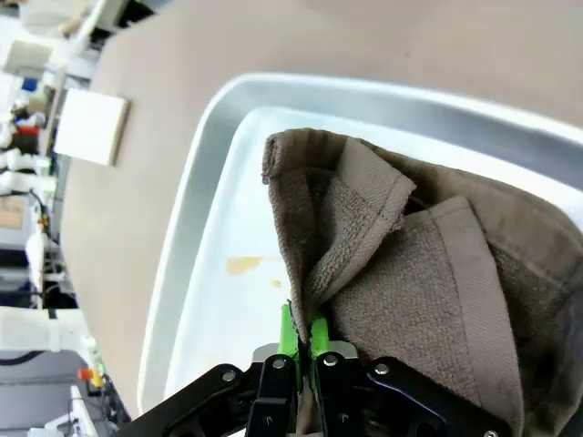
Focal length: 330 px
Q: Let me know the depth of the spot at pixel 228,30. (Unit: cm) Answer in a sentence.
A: That's 28.1 centimetres.
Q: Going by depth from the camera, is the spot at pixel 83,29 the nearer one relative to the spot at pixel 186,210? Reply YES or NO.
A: NO
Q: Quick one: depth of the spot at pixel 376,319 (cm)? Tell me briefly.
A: 12.0 centimetres or so.
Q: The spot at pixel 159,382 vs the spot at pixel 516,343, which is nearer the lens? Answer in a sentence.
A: The closer one is the spot at pixel 516,343.
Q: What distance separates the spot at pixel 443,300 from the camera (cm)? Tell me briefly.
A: 11.1 centimetres.
